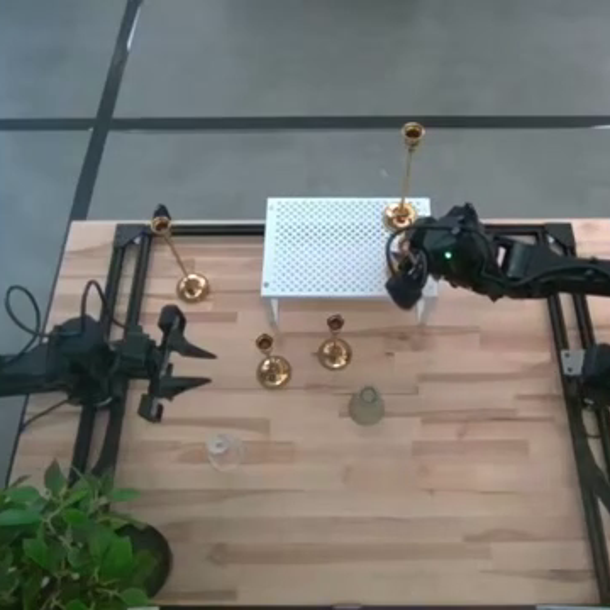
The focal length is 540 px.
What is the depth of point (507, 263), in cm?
76.1
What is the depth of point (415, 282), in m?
0.877
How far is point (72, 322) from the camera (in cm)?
80.2
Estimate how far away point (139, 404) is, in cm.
82.1
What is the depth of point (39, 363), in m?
0.857
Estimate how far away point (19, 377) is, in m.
0.865
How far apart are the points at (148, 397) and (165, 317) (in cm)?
13.1
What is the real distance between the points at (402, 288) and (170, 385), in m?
0.396
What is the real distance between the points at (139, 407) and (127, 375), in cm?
7.0
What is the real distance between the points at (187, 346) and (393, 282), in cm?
34.8
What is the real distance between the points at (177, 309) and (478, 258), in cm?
48.2
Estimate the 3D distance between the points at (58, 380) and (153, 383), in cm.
15.4
